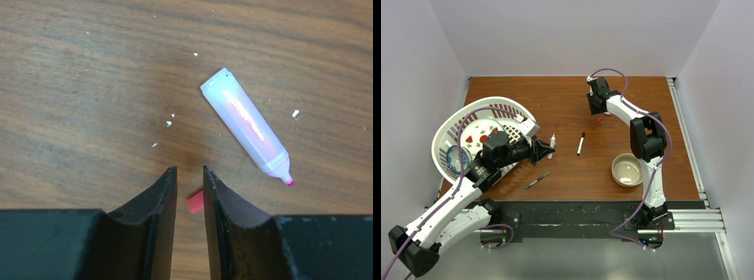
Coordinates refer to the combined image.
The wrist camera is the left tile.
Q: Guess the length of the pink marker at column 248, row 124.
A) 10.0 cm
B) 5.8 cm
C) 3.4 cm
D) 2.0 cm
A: A
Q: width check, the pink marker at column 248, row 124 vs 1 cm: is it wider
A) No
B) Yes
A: B
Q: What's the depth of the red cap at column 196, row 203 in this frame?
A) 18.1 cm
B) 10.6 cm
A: A
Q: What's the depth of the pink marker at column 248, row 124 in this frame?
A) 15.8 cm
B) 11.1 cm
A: A
